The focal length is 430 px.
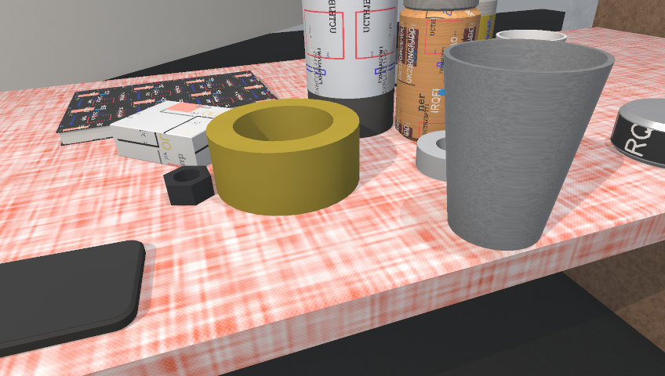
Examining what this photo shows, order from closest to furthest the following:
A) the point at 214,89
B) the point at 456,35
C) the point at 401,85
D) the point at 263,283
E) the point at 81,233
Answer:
the point at 263,283, the point at 81,233, the point at 456,35, the point at 401,85, the point at 214,89

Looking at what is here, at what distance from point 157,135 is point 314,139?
0.506 ft

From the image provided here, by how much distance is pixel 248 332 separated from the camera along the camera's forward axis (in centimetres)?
21.2

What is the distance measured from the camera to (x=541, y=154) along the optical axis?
0.707 ft

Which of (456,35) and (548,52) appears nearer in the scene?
(548,52)

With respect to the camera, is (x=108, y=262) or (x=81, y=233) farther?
(x=81, y=233)

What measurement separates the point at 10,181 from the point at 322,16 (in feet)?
0.976

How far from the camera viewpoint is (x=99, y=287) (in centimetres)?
22.5

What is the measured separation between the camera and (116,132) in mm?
381

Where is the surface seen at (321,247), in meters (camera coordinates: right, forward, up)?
(-0.007, 0.263, -0.037)

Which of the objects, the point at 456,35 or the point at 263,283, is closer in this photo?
the point at 263,283

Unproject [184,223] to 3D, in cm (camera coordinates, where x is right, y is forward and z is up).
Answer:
(-10.1, 29.2, -2.4)

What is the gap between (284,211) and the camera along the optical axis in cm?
29.4

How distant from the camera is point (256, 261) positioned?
0.832 ft

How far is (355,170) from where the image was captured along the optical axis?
32.0cm

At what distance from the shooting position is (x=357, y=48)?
372 mm

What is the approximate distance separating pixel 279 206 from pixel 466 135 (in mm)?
133

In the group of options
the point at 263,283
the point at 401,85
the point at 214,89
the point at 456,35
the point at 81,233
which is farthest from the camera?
the point at 214,89

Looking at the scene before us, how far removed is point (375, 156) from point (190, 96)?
0.254 m

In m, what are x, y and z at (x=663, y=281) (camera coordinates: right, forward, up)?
(0.677, 0.871, -0.192)

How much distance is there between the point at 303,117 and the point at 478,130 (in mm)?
174

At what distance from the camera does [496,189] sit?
0.232m

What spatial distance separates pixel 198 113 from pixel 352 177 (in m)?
0.173
